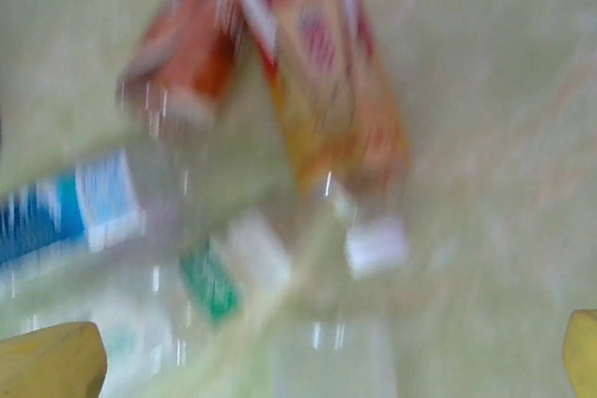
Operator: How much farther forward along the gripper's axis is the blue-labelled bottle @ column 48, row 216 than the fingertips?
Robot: Around 0.132 metres to go.
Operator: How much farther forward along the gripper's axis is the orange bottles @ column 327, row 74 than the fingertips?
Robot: Around 0.164 metres to go.
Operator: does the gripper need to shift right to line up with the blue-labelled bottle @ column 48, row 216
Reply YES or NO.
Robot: NO
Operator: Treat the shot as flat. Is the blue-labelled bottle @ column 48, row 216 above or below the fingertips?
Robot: In the shot, the blue-labelled bottle @ column 48, row 216 is above the fingertips.
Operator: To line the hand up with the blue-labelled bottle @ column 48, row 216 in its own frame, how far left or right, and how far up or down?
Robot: It's 0.143 metres left and 0.054 metres down in the gripper's frame.
